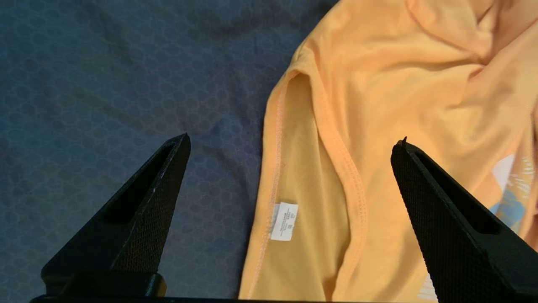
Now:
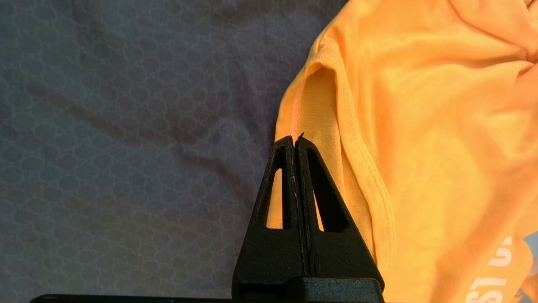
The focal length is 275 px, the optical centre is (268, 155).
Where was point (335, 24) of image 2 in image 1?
[311, 37]
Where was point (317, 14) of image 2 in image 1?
[299, 28]
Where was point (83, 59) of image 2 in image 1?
[112, 69]
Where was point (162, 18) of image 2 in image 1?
[172, 35]
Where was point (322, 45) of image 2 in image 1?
[301, 54]
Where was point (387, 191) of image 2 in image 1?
[356, 172]
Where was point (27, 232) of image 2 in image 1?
[72, 202]
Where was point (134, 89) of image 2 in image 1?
[151, 92]
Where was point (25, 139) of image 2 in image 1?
[70, 131]
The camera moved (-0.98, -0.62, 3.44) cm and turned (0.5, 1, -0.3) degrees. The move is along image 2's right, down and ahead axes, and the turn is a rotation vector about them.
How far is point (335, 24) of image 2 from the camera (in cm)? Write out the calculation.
Match in image 1: (311, 37)
Lens distortion: small
Without the rotation = (311, 37) rotated by (-0.5, -1, 0.3) degrees = (307, 40)
Parallax in x = 307 − 335 = -28 px
Pixels from centre = 307 − 268 = 39 px
Depth = (focal length × move right − pixels from centre × move ahead) / parallax = (275 × (-0.98) − 39 × 3.44) / (-28) = (-269.5 − 134.16) / (-28) = -403.66 / (-28) = 14.4 cm
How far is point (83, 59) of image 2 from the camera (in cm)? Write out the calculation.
Match in image 1: (112, 69)
Lens distortion: small
Without the rotation = (112, 69) rotated by (-0.5, -1, 0.3) degrees = (106, 70)
Parallax in x = 106 − 83 = 23 px
Pixels from centre = 106 − 268 = -162 px
Depth = (focal length × move right − pixels from centre × move ahead) / parallax = (275 × (-0.98) − (-162) × 3.44) / 23 = (-269.5 − (-557.28)) / 23 = 287.78 / 23 = 12.5 cm
